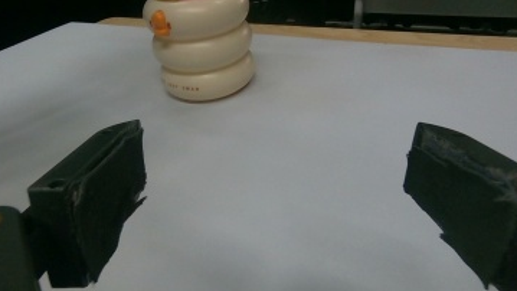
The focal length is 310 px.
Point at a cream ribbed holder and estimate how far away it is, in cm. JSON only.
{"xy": [202, 41], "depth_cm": 28.2}
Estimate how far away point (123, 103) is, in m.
0.338
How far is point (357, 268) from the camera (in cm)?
16.3
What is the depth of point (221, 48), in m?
0.289
